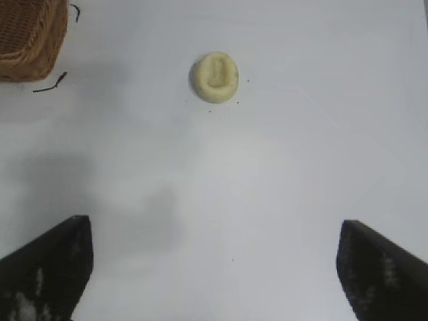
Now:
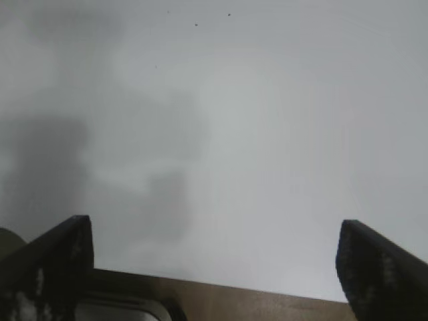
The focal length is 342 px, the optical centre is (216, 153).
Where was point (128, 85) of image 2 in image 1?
[155, 168]
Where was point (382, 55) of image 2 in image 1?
[374, 141]
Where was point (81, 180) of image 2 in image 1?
[113, 253]
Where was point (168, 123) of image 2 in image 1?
[189, 201]
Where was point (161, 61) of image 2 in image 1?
[184, 148]
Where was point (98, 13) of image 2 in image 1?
[132, 108]
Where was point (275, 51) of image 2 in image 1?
[280, 138]
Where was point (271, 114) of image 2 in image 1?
[278, 192]
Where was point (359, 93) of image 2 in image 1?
[355, 175]
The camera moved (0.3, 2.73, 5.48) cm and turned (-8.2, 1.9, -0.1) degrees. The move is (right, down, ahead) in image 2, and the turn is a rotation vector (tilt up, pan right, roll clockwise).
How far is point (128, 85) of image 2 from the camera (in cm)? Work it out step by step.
In image 1: (155, 168)
Lens distortion: small
Corrected for the turn = (155, 168) rotated by (8.2, -1.9, 0.1) degrees = (143, 119)
Disparity in y = 119 - 85 = 34 px
Pixels from centre = 119 - 153 = -34 px
Depth = (focal length * move down - pixels from centre * move ahead) / disparity = (342 * 2.73 - (-34) * 5.48) / 34 = (933.66 - (-186.32)) / 34 = 1119.98 / 34 = 32.9 cm
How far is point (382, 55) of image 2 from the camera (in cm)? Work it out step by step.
In image 1: (374, 141)
Lens distortion: small
Corrected for the turn = (374, 141) rotated by (8.2, -1.9, 0.1) degrees = (363, 92)
Disparity in y = 92 - 55 = 37 px
Pixels from centre = 92 - 153 = -61 px
Depth = (focal length * move down - pixels from centre * move ahead) / disparity = (342 * 2.73 - (-61) * 5.48) / 37 = (933.66 - (-334.28)) / 37 = 1267.94 / 37 = 34.3 cm
